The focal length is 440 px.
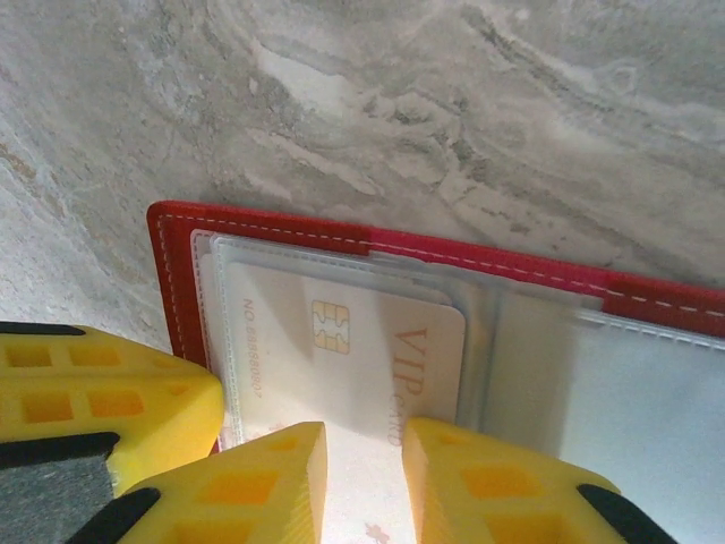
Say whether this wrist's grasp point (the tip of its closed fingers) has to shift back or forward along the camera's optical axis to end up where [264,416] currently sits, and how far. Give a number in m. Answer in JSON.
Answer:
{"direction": "forward", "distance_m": 0.020}

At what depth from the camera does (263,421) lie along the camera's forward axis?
11.4 cm

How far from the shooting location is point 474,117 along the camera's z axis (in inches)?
2.86

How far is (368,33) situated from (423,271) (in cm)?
4.3

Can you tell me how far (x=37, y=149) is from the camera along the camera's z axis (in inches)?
5.41

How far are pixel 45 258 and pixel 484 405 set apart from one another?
0.524ft

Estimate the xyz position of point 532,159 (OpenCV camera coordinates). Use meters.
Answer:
(0.027, -0.018, 0.070)

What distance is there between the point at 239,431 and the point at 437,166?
88 mm

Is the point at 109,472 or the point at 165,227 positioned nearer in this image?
the point at 109,472

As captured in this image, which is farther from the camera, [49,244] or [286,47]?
[49,244]

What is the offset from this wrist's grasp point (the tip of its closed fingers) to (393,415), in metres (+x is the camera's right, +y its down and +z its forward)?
(0.005, -0.005, 0.000)

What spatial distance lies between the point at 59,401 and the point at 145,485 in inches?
1.40

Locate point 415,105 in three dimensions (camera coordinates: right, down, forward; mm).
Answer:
(9, -29, 77)

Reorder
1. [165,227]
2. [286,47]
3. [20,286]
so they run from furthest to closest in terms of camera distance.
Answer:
[20,286], [165,227], [286,47]

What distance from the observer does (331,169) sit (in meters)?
0.09

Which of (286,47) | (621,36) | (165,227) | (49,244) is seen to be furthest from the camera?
(49,244)

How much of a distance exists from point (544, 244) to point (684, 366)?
2.7 cm

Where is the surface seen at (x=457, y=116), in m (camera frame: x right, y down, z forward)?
(0.016, -0.026, 0.074)

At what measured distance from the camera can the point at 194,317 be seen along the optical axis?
11.7 centimetres

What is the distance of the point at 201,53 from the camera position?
0.10m

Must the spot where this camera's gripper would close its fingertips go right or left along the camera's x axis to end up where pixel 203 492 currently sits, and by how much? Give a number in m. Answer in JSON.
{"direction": "left", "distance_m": 0.025}

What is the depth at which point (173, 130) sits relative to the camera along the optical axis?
0.11 metres

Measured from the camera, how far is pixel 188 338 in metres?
0.12

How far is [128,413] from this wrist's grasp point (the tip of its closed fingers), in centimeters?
5.2

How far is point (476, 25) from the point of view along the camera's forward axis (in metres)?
0.07

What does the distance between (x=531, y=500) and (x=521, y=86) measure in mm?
60
